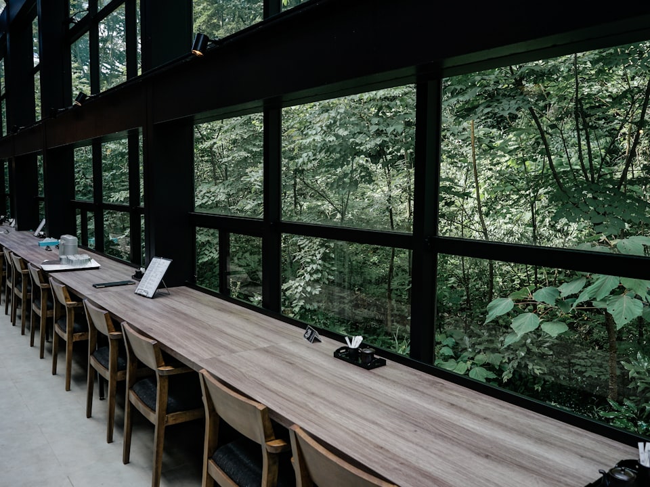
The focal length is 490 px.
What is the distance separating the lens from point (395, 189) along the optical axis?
2.65 metres

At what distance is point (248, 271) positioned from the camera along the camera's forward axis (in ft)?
12.2

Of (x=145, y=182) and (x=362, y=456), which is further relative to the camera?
(x=145, y=182)

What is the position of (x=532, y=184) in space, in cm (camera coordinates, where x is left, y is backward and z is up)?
(-86, -208, 24)

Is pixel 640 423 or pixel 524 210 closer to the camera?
pixel 640 423

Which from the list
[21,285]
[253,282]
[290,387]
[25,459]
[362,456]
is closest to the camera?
[362,456]

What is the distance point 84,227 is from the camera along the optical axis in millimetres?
7139

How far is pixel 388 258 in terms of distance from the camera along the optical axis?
2637mm

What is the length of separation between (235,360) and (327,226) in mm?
978

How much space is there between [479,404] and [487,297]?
49cm

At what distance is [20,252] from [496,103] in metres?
5.92

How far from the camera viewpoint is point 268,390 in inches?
79.9

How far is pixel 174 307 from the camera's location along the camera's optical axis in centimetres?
353

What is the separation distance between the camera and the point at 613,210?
181 centimetres

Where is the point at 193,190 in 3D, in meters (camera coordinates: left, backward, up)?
(1.20, -4.48, 0.49)

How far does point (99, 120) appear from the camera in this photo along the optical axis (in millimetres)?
5212

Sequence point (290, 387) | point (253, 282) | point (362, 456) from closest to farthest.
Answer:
point (362, 456) < point (290, 387) < point (253, 282)

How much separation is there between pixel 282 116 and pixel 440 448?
2.39 metres

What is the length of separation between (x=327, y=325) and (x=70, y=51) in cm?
664

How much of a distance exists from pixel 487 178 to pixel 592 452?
1.17 meters

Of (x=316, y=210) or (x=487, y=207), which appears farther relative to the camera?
(x=316, y=210)

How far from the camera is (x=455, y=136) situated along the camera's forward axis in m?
2.33

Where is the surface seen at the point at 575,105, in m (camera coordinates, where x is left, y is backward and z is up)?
(-0.96, -1.93, 0.53)
